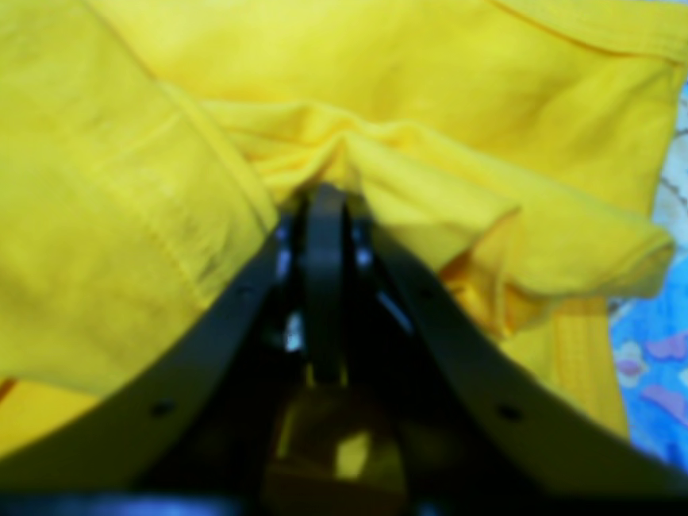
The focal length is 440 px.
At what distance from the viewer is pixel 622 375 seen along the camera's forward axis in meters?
0.12

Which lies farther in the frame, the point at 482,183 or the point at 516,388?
the point at 482,183

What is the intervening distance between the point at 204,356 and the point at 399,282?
0.126 ft

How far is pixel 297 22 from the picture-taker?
0.13 metres

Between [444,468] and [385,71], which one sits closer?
[444,468]

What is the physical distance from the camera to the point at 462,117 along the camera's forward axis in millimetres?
130

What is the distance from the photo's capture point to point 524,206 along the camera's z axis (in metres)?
0.11

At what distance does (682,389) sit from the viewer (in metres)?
0.12

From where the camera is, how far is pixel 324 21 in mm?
126

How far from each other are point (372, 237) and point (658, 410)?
0.09m

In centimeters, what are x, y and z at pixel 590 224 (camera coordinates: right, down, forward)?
(6.3, -0.9, 11.3)

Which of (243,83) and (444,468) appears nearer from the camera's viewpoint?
(444,468)

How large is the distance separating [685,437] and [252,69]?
0.516 feet

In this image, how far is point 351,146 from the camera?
0.12m

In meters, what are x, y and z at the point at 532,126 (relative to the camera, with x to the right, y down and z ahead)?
(0.057, -0.040, 0.132)

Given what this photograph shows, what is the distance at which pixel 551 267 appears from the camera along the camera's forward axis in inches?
4.34

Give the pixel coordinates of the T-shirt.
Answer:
(61, 165)
